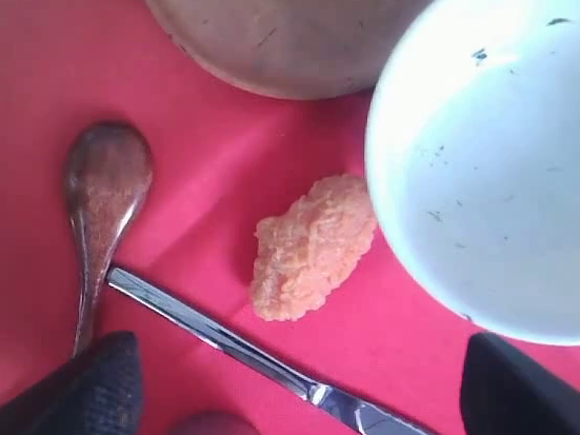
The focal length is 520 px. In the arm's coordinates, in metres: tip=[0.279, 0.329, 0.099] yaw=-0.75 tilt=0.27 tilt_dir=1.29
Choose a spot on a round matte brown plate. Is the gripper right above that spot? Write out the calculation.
Round matte brown plate: at (300, 45)
Going straight down, the gripper lands at: (328, 281)
Offset right in the image ≈ -0.016 m
Offset up in the image ≈ 0.097 m
Image right, in the arm's axes = (cos(yaw), sin(yaw)) = (cos(-0.75), sin(-0.75)) = (0.732, -0.682)
Image up, in the arm's axes = (-sin(yaw), cos(yaw)) = (0.682, 0.732)
Move = offset right · image right + offset up · image up = -0.016 · (0.732, -0.682) + 0.097 · (0.682, 0.732) = (0.054, 0.082) m
Target = tip + move = (0.279, 0.329) + (0.054, 0.082) = (0.333, 0.411) m
Length of the move = √(0.054² + 0.082²) = 0.098 m
Lined up (within 0.02 m)? 0.098 ≥ 0.02, so no
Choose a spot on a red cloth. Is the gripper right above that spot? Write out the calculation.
Red cloth: at (57, 63)
Going straight down, the gripper lands at: (328, 281)
Offset right in the image ≈ -0.127 m
Offset up in the image ≈ 0.091 m
Image right, in the arm's axes = (cos(yaw), sin(yaw)) = (cos(-0.75), sin(-0.75)) = (0.732, -0.682)
Image up, in the arm's axes = (-sin(yaw), cos(yaw)) = (0.682, 0.732)
Move = offset right · image right + offset up · image up = -0.127 · (0.732, -0.682) + 0.091 · (0.682, 0.732) = (-0.031, 0.153) m
Target = tip + move = (0.279, 0.329) + (-0.031, 0.153) = (0.248, 0.482) m
Length of the move = √((-0.031)² + 0.153²) = 0.156 m
Lined up (within 0.02 m)? 0.156 ≥ 0.02, so no
